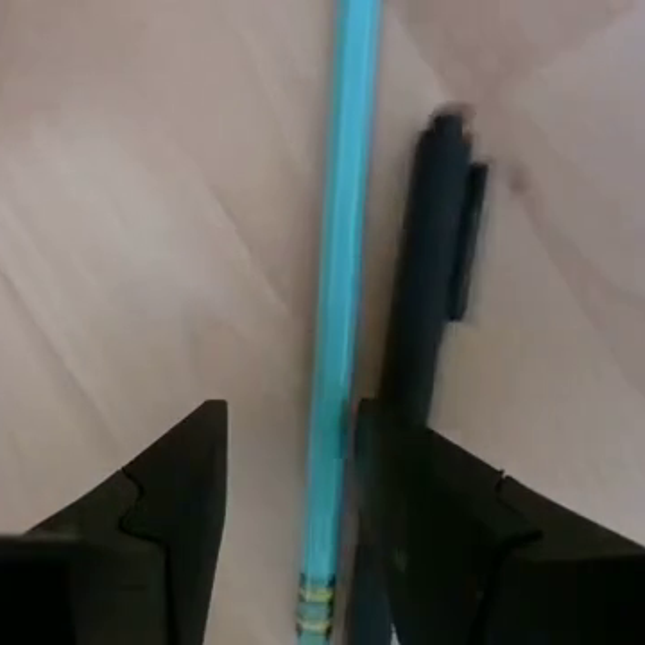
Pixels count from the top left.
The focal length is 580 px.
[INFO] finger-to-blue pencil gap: 6.9 centimetres
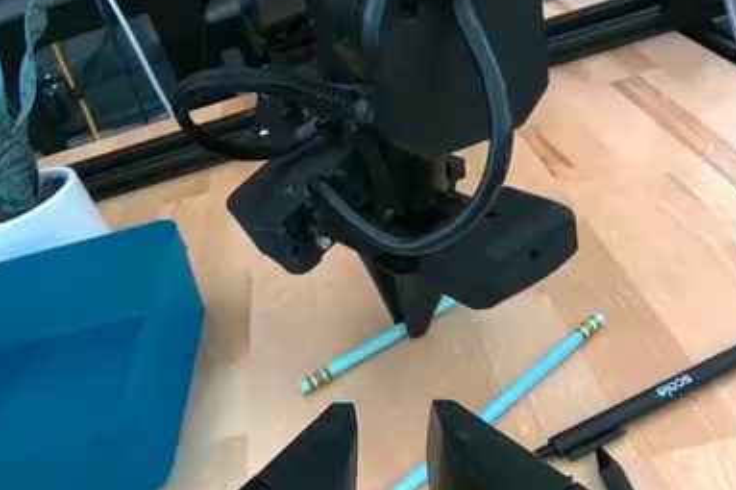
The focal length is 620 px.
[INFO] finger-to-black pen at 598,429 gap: 21.1 centimetres
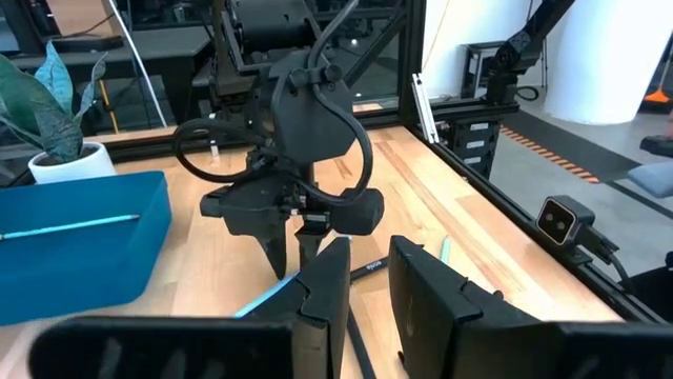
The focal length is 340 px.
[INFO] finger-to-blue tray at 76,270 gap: 33.5 centimetres
